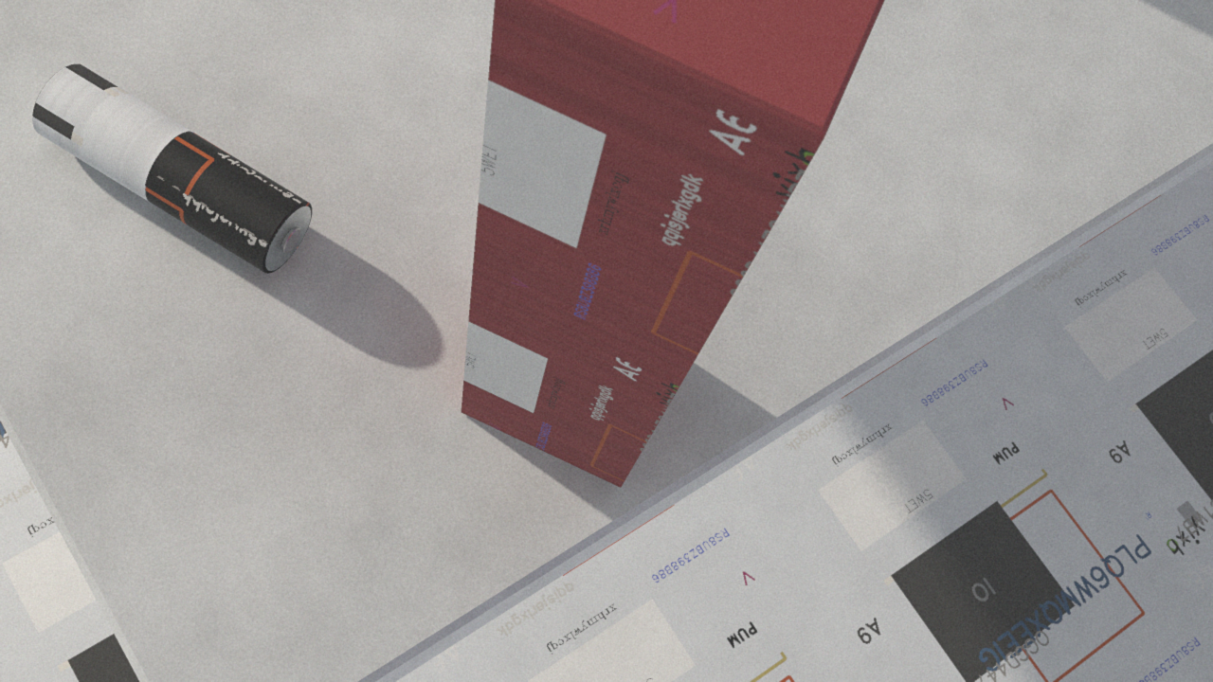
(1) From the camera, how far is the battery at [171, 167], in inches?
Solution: 12.2
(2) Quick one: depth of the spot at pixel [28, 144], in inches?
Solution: 13.0
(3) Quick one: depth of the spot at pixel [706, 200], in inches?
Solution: 7.0
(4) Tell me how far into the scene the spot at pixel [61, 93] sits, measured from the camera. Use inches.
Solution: 12.3
